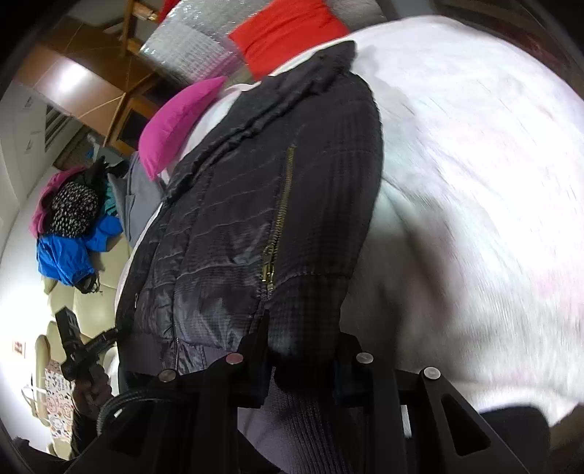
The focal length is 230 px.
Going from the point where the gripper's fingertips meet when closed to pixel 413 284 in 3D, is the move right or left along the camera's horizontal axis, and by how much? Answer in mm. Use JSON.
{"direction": "right", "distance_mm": 64}

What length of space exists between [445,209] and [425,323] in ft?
0.231

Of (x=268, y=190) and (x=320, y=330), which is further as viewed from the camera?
(x=268, y=190)

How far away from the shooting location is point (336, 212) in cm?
12.4

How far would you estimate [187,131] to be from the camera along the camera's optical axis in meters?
0.596

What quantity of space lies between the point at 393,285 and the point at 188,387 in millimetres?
114

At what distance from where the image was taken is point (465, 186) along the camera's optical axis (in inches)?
4.34

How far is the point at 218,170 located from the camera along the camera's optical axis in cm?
32.4

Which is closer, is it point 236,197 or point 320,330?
point 320,330

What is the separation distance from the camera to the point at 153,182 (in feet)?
2.333

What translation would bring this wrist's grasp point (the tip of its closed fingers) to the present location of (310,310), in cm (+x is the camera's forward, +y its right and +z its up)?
(-3.7, 0.5, 1.4)

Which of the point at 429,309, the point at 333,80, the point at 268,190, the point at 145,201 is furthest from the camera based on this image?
the point at 145,201

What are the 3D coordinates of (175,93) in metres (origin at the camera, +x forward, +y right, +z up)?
(0.822, -0.639, 0.865)

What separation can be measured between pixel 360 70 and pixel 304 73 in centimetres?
8.6

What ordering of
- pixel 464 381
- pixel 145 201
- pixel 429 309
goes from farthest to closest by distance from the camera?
1. pixel 145 201
2. pixel 429 309
3. pixel 464 381

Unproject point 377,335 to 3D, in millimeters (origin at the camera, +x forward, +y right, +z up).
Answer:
(115, 45, -44)

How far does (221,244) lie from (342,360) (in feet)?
0.536

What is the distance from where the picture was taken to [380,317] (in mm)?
118

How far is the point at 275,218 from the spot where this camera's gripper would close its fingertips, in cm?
8.2

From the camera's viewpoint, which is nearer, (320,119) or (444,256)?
(444,256)

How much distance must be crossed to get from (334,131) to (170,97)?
46.30 inches

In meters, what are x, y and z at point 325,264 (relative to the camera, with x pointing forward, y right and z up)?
(0.104, 0.013, -0.003)

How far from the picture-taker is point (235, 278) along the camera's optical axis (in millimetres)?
174

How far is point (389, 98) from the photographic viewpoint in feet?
0.602

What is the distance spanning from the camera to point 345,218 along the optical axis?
0.392 ft

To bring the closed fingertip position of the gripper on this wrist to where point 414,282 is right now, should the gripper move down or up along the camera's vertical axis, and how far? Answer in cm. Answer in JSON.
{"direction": "up", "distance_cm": 2.3}
